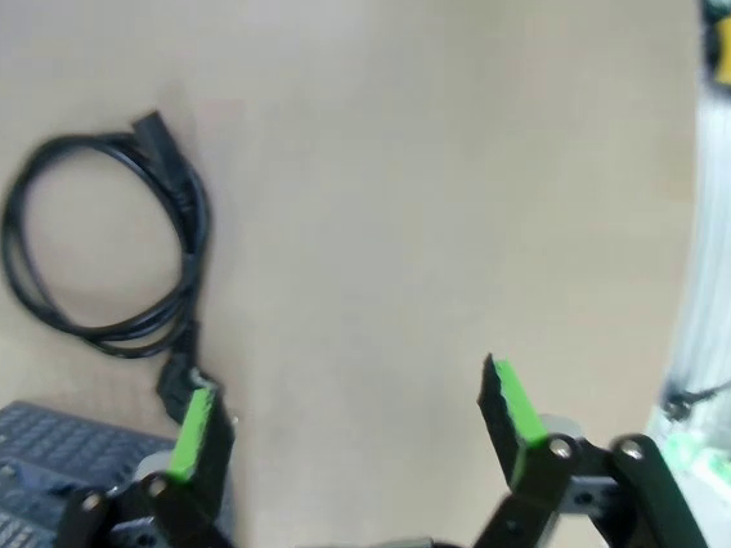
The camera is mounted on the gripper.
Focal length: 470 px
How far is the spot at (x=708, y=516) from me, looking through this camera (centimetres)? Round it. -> The spot at (x=708, y=516) sits about 38 centimetres away.
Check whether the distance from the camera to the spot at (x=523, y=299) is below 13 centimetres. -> No.
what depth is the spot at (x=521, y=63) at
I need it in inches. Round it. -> 10 inches from the camera.
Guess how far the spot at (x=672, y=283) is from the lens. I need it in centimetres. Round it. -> 28 centimetres.
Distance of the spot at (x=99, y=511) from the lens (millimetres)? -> It's roughly 82 millimetres from the lens.
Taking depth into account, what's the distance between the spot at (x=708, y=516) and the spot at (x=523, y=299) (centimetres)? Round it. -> About 42 centimetres, straight-line.
